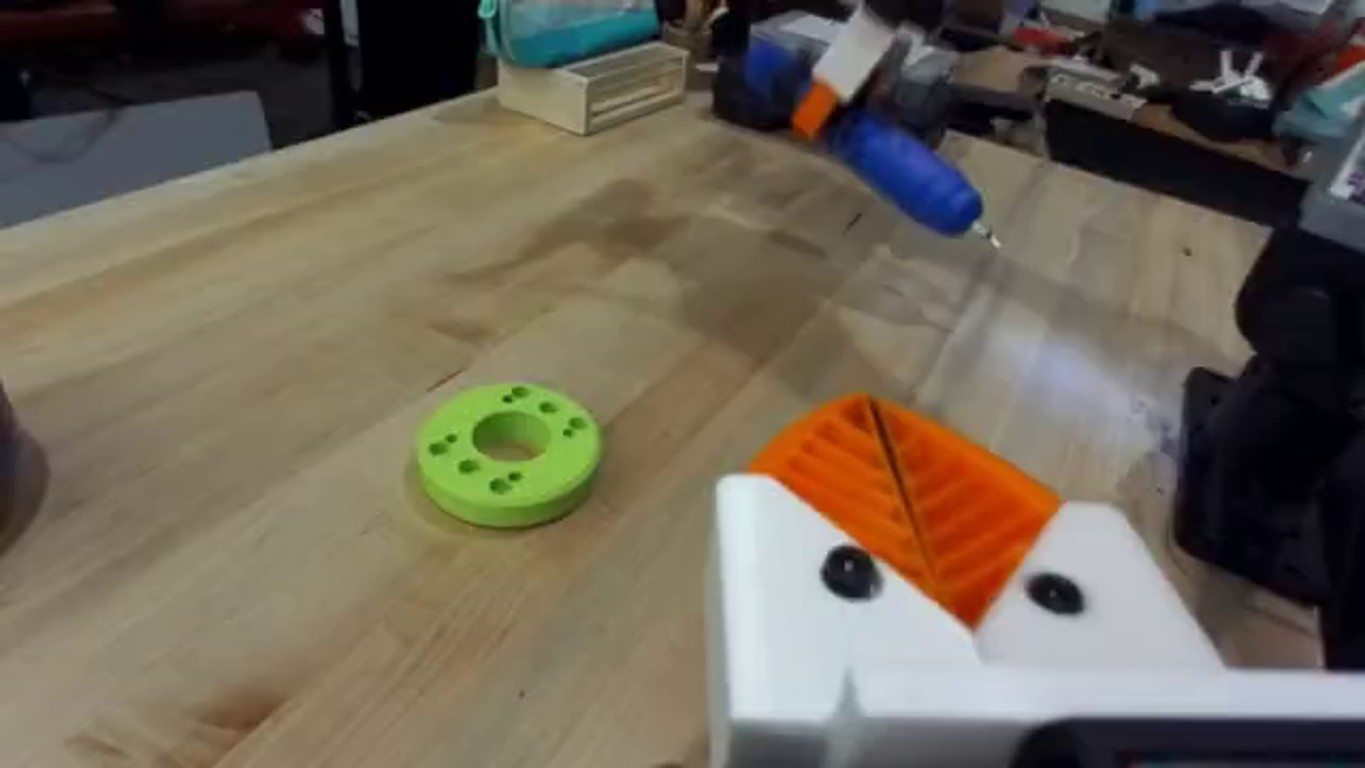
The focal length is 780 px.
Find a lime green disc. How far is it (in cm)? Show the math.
Location: (508, 440)
Edge pixels: (416, 455), (600, 455)
Apparent size = 600 - 416 = 184 px
Physical size ~ 8.6 cm
Depth = focal length * physical size / apparent size = 780 * 8.6 / 184 = 36.5 cm
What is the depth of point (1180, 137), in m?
1.501
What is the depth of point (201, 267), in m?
0.497
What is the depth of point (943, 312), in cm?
58.0
